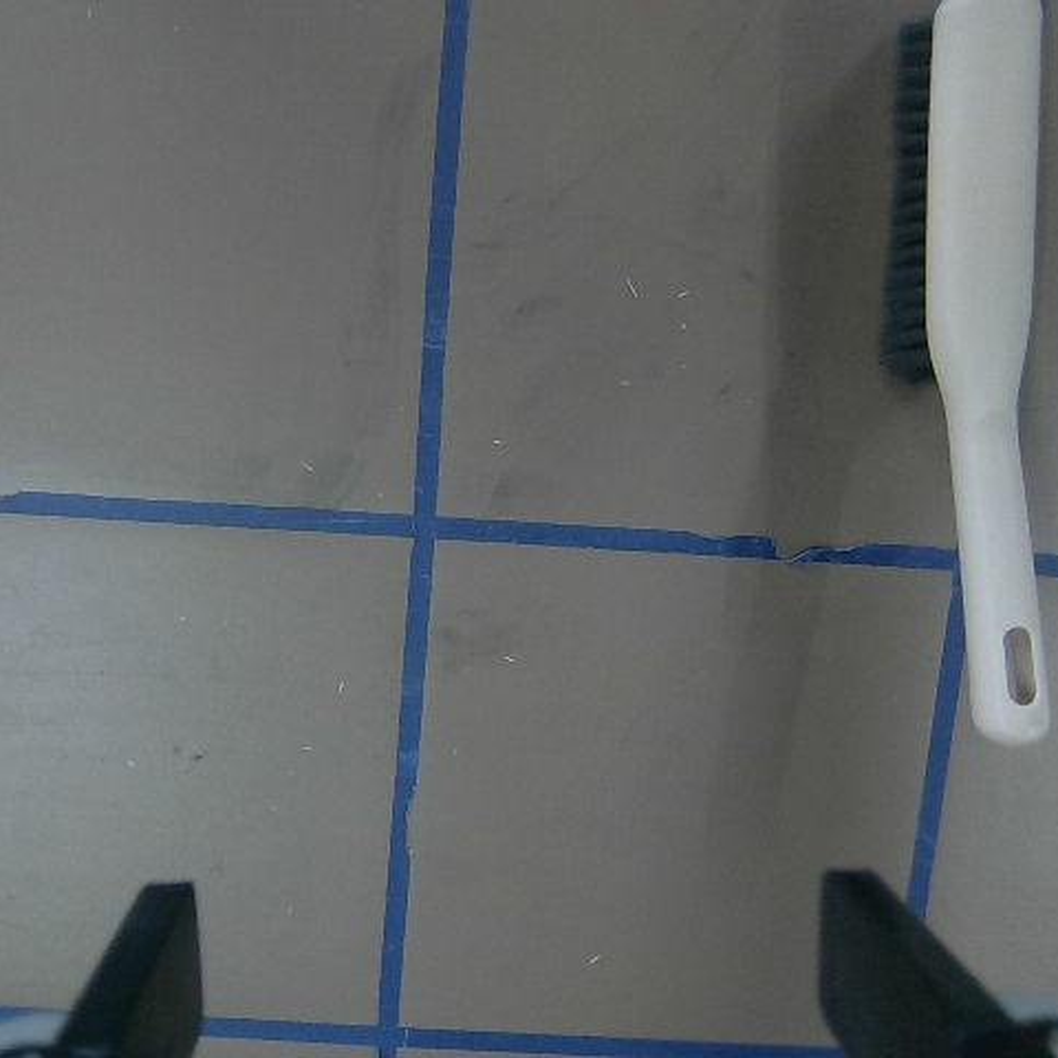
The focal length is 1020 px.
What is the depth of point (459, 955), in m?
0.469
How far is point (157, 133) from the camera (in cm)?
41.6
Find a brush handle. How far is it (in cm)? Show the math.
Position in the image: (990, 512)
Opposite edges: (981, 418), (1013, 742)
Size in pixels = √((1013 − 981)² + (742 − 418)²) = 326 px
Actual size ≈ 11.9 cm
Distance = focal length × actual size / size in pixels = 1020 × 11.9 / 326 = 37.2 cm
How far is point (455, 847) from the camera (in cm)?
46.1
